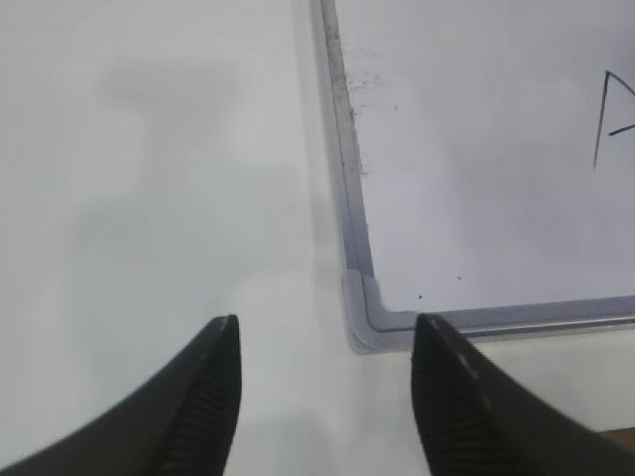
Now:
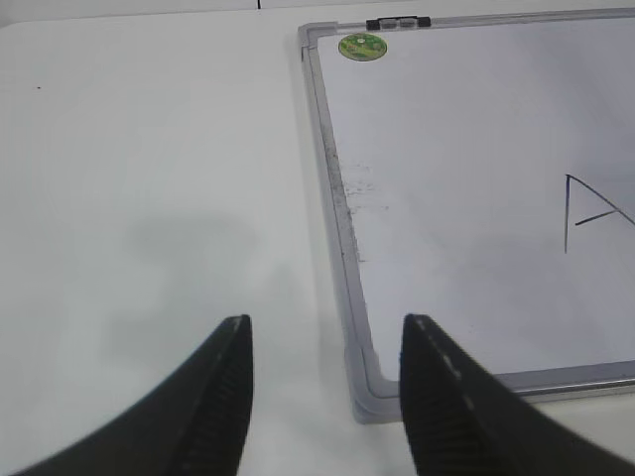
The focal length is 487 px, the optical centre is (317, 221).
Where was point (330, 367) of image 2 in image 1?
[326, 293]
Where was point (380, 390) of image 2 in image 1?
[380, 322]
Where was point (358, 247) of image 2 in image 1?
[361, 156]
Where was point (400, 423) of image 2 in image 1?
[399, 355]
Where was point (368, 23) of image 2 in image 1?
out of view
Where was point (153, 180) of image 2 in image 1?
[115, 61]
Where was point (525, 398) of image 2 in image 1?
[533, 331]
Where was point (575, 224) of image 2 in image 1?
[609, 134]
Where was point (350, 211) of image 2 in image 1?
[353, 111]
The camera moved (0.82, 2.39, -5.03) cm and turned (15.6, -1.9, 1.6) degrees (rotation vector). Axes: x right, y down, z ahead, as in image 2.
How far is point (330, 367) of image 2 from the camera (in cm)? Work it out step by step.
Match in image 1: (326, 293)
Lens distortion: small
Corrected for the turn = (326, 293) rotated by (-15.6, 1.9, -1.6) degrees = (348, 438)
Parallax in y = 438 - 367 = 71 px
Pixels from centre = 438 - 221 = 217 px
Depth = (focal length · move down - pixels from centre · move ahead) / parallax = (487 · 2.39 - 217 · (-5.03)) / 71 = (1163.93 - (-1091.51)) / 71 = 2255.44 / 71 = 31.8 cm
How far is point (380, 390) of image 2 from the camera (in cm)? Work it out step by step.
Match in image 1: (380, 322)
Lens distortion: small
Corrected for the turn = (380, 322) rotated by (-15.6, 1.9, -1.6) degrees = (409, 471)
Parallax in y = 471 - 390 = 81 px
Pixels from centre = 471 - 221 = 250 px
Depth = (focal length · move down - pixels from centre · move ahead) / parallax = (487 · 2.39 - 250 · (-5.03)) / 81 = (1163.93 - (-1257.5)) / 81 = 2421.43 / 81 = 29.9 cm
